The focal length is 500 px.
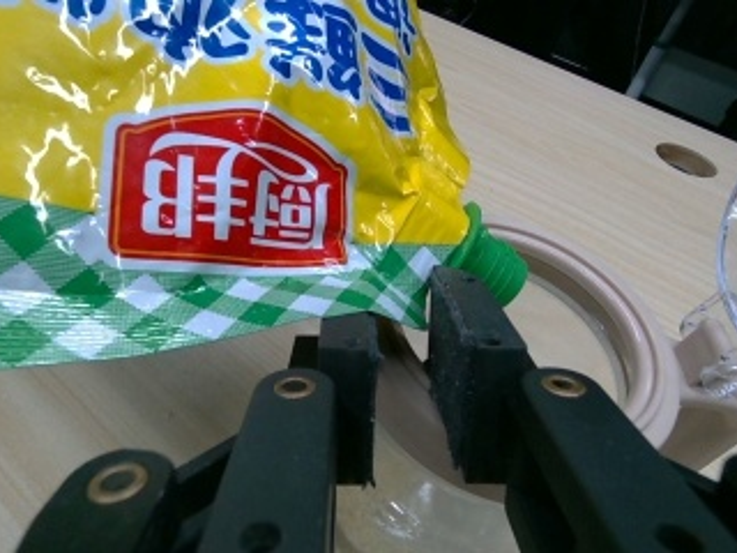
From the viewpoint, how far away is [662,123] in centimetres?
45.9

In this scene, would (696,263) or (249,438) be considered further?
(696,263)

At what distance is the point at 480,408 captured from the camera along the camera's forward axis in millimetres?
76

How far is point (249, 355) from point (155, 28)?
0.158 m

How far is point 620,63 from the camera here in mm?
1693

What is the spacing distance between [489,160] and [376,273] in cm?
29.5

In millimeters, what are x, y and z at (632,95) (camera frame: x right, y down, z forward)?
(789, -541, 1508)

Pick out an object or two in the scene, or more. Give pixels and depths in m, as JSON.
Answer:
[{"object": "green spout cap", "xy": [491, 263], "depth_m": 0.107}]

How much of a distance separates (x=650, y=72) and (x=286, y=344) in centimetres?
162.8

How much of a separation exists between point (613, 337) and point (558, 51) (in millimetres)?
1869

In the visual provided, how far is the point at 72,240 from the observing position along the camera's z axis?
0.067 meters

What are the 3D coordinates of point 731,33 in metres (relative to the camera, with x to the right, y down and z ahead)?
(1.108, -0.743, 1.546)

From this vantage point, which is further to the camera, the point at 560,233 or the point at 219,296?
the point at 560,233

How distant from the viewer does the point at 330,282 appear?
0.086 m

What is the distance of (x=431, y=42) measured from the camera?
50.1 cm

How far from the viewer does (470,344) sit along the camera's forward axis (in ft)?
0.245

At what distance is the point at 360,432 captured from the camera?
0.078 metres

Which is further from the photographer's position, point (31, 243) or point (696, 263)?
point (696, 263)
